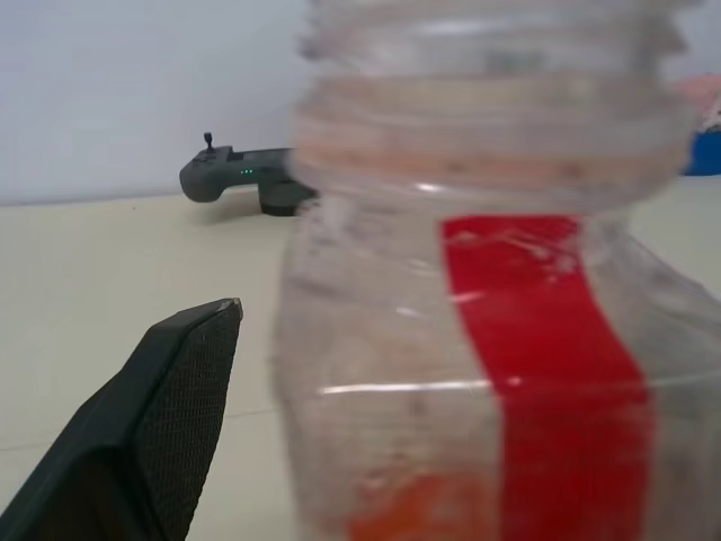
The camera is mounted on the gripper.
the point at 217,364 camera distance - 8.6 cm
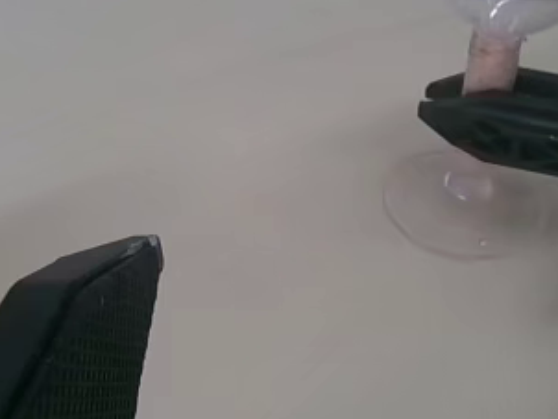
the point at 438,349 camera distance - 24.1 cm
